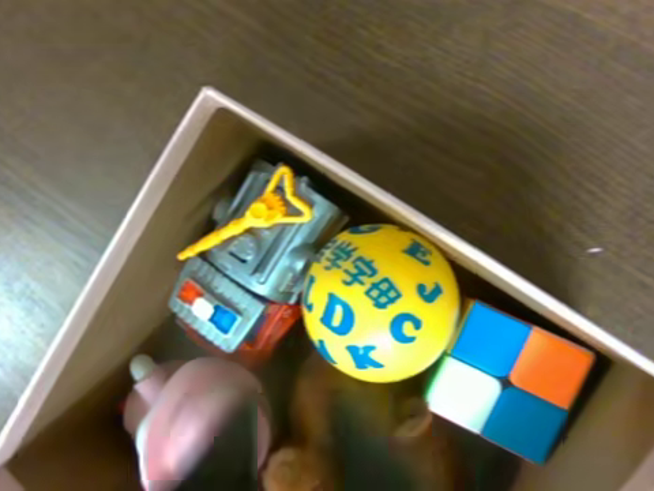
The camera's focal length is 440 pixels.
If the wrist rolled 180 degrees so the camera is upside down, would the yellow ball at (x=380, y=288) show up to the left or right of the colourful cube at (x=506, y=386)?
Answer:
right
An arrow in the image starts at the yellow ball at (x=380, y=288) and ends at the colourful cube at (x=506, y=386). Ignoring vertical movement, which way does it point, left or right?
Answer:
right
